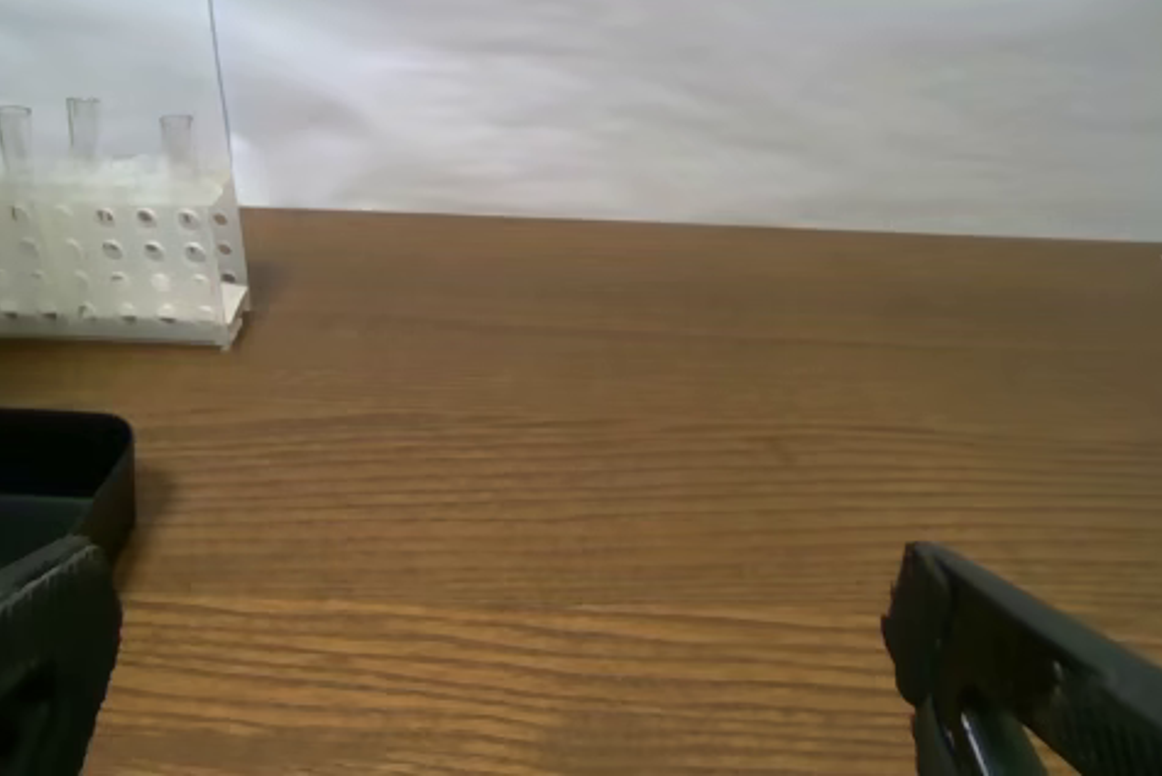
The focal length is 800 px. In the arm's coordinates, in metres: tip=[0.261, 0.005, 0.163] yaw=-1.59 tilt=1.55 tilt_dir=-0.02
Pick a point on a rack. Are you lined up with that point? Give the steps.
Rack: at (64, 263)
Where the gripper would land if it went straight down: below the picture
Gap right in the picture ≈ -0.230 m
Gap up in the picture ≈ 0.308 m
Picture right, in the arm's axes = (cos(yaw), sin(yaw)) = (cos(-1.59), sin(-1.59)) = (-0.019, -1.000)
Picture up, in the arm's axes = (-sin(yaw), cos(yaw)) = (1.000, -0.019)
Move = gap right × picture right + gap up × picture up = -0.230 × (-0.019, -1.000) + 0.308 × (1.000, -0.019) = (0.312, 0.224) m
Target = tip + move = (0.261, 0.005) + (0.312, 0.224) = (0.573, 0.229) m
Distance to move = √(0.312² + 0.224²) = 0.384 m
Lined up (within 0.02 m)? 0.384 ≥ 0.02, so no
